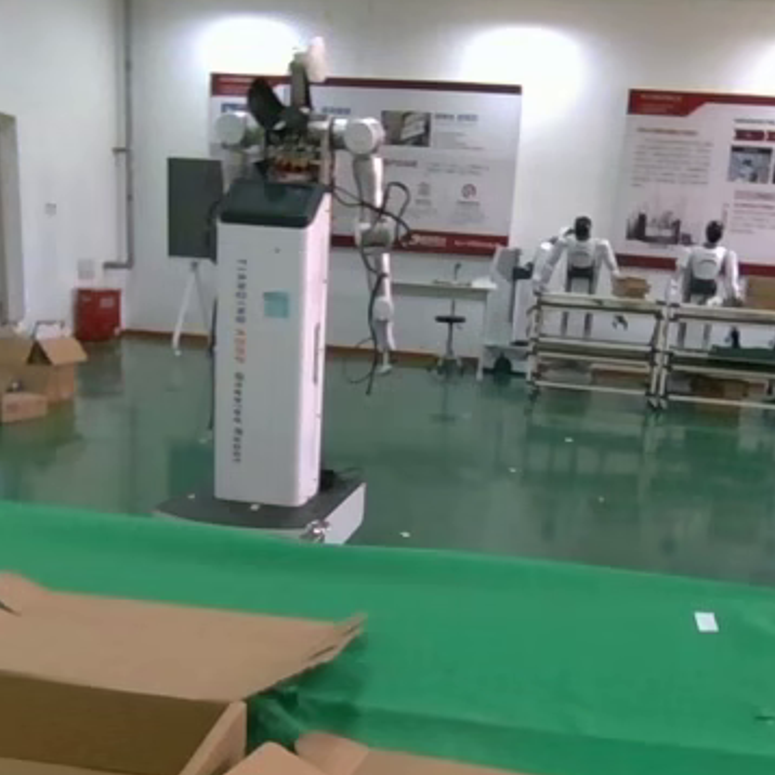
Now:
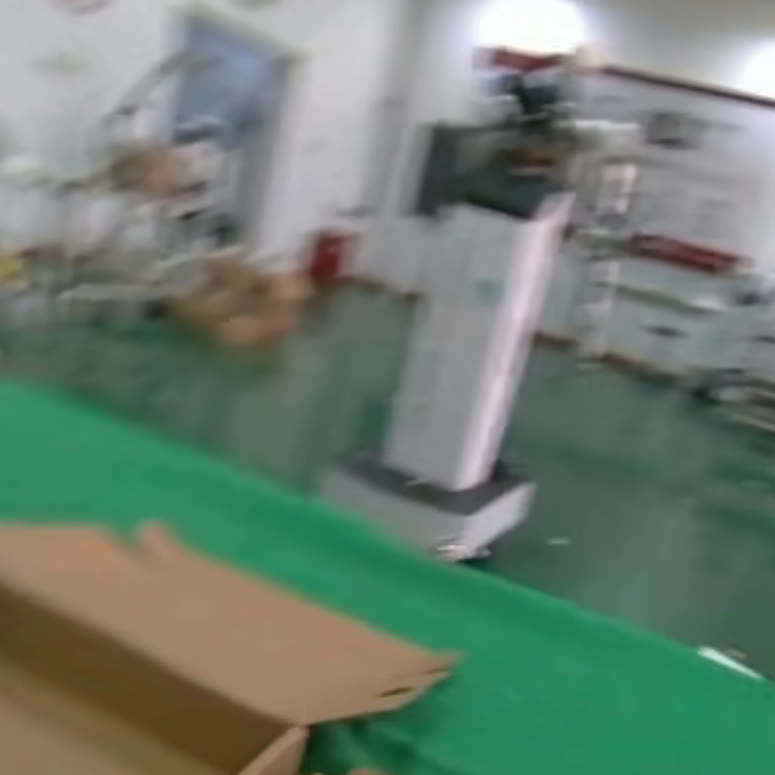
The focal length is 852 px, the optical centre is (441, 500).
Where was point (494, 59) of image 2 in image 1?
[214, 90]
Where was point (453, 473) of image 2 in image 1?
[287, 490]
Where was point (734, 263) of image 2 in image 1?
[495, 243]
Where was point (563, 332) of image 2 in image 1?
[354, 339]
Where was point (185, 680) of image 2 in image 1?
[100, 693]
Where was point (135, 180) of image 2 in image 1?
out of view
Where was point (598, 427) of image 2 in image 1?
[410, 422]
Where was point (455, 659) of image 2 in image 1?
[363, 618]
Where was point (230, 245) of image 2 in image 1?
out of view
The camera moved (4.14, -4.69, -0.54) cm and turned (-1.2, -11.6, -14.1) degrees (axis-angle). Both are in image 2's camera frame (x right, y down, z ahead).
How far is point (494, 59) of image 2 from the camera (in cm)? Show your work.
Match in image 1: (214, 90)
Lens distortion: small
Corrected for the turn = (214, 90) rotated by (1.2, 11.6, 14.1) degrees = (495, 55)
Disparity in y = 55 − 59 = -4 px, too small to triangulate
Estimated depth ≈ 620.7 cm
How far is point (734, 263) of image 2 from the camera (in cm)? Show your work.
Match in image 1: (495, 243)
Lens distortion: small
Corrected for the turn = (495, 243) rotated by (1.2, 11.6, 14.1) degrees = (740, 256)
Disparity in y = 256 − 263 = -7 px, too small to triangulate
Estimated depth ≈ 594.3 cm
